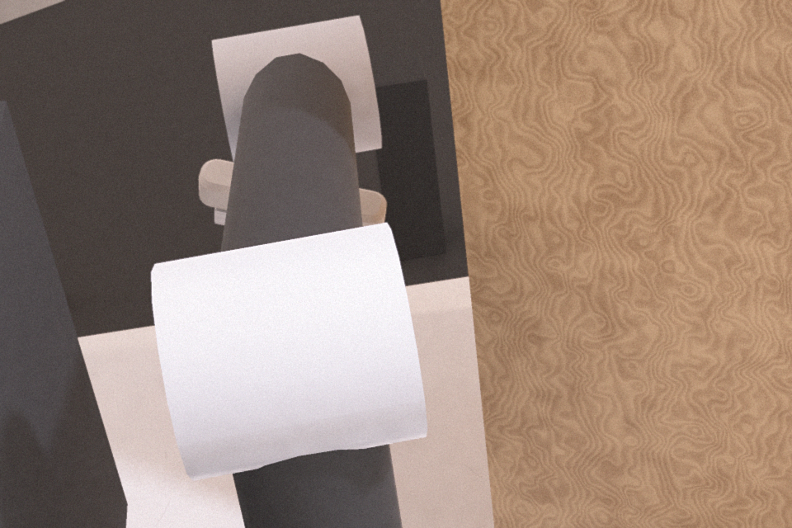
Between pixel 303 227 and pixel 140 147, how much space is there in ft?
9.811

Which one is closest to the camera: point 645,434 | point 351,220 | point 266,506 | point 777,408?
point 266,506

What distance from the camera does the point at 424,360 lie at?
1.371 meters

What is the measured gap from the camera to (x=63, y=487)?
87.1 cm

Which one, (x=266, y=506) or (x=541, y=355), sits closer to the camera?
(x=266, y=506)

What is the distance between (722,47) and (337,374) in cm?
28.7

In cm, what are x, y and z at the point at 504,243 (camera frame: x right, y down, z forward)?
(6.8, -1.3, 91.6)

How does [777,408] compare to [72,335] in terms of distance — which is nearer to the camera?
[777,408]

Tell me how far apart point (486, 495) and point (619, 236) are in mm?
404

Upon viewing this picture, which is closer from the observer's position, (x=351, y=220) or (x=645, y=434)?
(x=351, y=220)

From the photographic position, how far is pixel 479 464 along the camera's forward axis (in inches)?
49.10

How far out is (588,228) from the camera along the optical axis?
0.882 meters

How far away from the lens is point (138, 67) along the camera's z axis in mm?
4029

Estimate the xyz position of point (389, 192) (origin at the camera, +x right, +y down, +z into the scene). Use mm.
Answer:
(-13, -148, 3028)

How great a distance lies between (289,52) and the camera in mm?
1078

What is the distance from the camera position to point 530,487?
1.035 meters

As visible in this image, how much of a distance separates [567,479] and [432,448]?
10.65 inches

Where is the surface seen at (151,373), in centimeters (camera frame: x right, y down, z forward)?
(-23.4, 10.5, 140.1)

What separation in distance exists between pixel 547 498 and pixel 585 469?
0.047 metres

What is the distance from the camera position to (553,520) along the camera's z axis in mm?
1045

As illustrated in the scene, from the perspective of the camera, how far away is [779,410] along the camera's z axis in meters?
0.901

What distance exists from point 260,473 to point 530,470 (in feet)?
1.211

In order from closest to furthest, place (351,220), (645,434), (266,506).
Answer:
(266,506) → (351,220) → (645,434)
